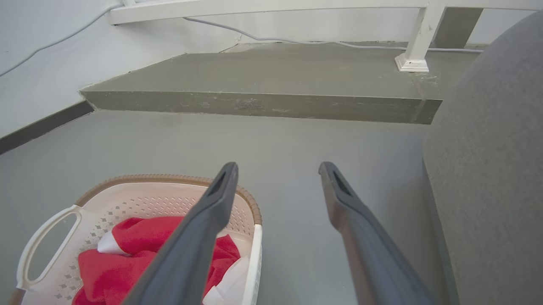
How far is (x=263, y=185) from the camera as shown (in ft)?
1.476

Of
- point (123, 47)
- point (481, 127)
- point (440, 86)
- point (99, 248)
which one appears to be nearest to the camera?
point (481, 127)

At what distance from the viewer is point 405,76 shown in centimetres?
54.0

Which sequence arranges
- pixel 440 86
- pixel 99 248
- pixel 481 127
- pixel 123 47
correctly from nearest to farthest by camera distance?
1. pixel 481 127
2. pixel 99 248
3. pixel 440 86
4. pixel 123 47

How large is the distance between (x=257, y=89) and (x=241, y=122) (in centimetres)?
10.3

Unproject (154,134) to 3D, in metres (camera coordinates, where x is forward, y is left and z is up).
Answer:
(0.603, 0.348, 0.048)

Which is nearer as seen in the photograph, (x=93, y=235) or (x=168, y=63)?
(x=93, y=235)

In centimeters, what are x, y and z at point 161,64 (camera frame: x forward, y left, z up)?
(74.5, 40.4, 31.8)

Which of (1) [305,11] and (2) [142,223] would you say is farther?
(1) [305,11]

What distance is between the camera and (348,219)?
76mm

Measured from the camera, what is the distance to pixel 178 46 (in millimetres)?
764

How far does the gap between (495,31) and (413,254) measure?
0.767 meters

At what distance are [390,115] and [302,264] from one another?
415mm

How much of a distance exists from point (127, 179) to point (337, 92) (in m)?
0.482

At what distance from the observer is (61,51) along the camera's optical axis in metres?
0.583

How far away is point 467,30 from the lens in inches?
23.94

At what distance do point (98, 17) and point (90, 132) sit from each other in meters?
0.353

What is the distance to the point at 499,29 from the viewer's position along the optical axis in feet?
1.953

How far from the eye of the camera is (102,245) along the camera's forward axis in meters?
0.290

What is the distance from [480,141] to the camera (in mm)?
212

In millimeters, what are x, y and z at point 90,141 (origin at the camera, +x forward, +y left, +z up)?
(616, 560, 28)

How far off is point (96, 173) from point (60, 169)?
134mm
